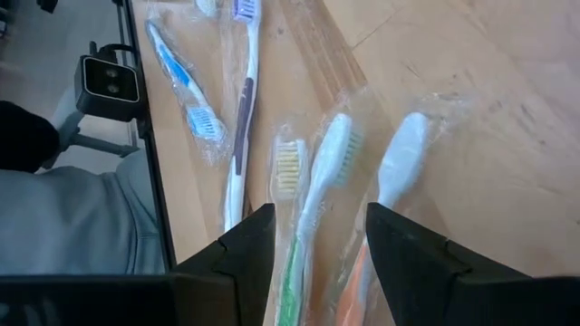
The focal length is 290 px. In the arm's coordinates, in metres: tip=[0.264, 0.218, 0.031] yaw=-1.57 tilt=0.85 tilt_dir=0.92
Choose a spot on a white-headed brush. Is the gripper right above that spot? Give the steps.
White-headed brush: pixel (394, 177)
Spot straight below the gripper: (363, 211)
Error right in the picture ≈ 0.022 m
Error up in the picture ≈ 0.013 m
Picture right, in the arm's axes = (cos(yaw), sin(yaw)) = (cos(-1.57), sin(-1.57)) = (0.001, -1.000)
Picture up, in the arm's axes = (-sin(yaw), cos(yaw)) = (1.000, 0.001)
Move = error right × picture right + error up × picture up = 0.022 × (0.001, -1.000) + 0.013 × (1.000, 0.001) = (0.013, -0.022) m
Goal = tip + move = (0.264, 0.218) + (0.013, -0.022) = (0.277, 0.196) m
Distance to move = √(0.013² + (-0.022)²) = 0.026 m
Lined up (within 0.02 m)? 0.026 ≥ 0.02, so no
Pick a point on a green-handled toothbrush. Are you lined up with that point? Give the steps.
Green-handled toothbrush: pixel (313, 204)
Spot straight below the gripper: (363, 211)
Error right in the picture ≈ -0.010 m
Error up in the picture ≈ 0.003 m
Picture right, in the arm's axes = (cos(yaw), sin(yaw)) = (cos(-1.57), sin(-1.57)) = (0.001, -1.000)
Picture up, in the arm's axes = (-sin(yaw), cos(yaw)) = (1.000, 0.001)
Move = error right × picture right + error up × picture up = -0.010 × (0.001, -1.000) + 0.003 × (1.000, 0.001) = (0.003, 0.010) m
Goal = tip + move = (0.264, 0.218) + (0.003, 0.010) = (0.267, 0.228) m
Distance to move = √(0.003² + 0.010²) = 0.010 m
Lined up (within 0.02 m)? 0.010 < 0.02, so yes
